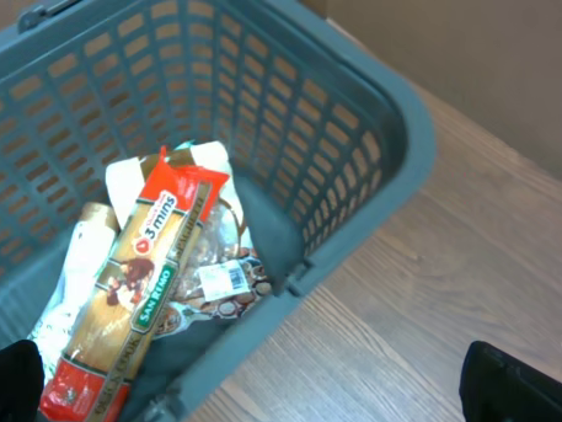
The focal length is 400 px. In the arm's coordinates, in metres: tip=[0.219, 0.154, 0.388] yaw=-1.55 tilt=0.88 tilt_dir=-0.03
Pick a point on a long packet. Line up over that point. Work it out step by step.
Long packet: pixel (85, 394)
Going straight down, the gripper lands at: (227, 384)
Offset right in the picture ≈ -0.131 m
Offset up in the picture ≈ -0.003 m
Picture right, in the arm's axes = (cos(yaw), sin(yaw)) = (cos(-1.55), sin(-1.55)) = (0.021, -1.000)
Picture up, in the arm's axes = (-sin(yaw), cos(yaw)) = (1.000, 0.021)
Move = offset right × picture right + offset up × picture up = -0.131 × (0.021, -1.000) + (-0.003) × (1.000, 0.021) = (-0.006, 0.131) m
Target = tip + move = (0.219, 0.154) + (-0.006, 0.131) = (0.213, 0.285) m
Distance to move = √((-0.006)² + 0.131²) = 0.131 m
Already lined up (within 0.02 m)? 0.131 ≥ 0.02, so no
